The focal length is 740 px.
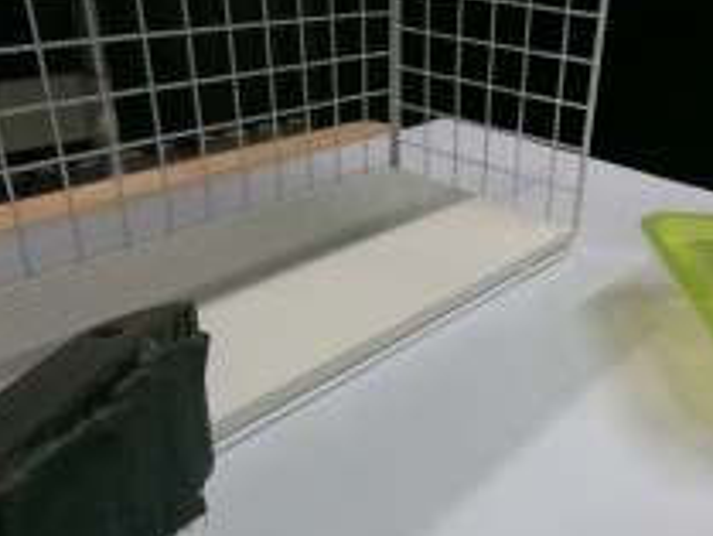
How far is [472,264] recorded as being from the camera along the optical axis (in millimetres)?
407

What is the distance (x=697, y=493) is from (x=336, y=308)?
7.28 inches

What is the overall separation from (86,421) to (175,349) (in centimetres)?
1.8

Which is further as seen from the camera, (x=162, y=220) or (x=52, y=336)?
(x=162, y=220)

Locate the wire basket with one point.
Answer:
(281, 69)

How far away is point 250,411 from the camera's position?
0.301 metres

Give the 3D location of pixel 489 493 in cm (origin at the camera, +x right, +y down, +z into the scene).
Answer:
(4.9, 8.4, 26.8)

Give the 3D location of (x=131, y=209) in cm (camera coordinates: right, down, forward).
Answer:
(-13.1, -3.4, 47.6)

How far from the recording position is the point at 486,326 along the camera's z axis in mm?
377

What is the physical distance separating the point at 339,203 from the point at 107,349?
0.404 meters

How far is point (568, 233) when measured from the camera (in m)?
0.447

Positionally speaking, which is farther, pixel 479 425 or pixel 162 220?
pixel 162 220

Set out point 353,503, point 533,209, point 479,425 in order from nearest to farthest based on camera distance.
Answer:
point 353,503
point 479,425
point 533,209

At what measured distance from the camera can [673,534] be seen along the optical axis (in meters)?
0.244

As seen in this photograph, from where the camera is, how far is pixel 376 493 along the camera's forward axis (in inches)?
10.62

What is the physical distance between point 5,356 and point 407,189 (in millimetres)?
267

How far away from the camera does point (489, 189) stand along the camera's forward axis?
0.558 m

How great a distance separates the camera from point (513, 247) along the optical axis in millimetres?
428
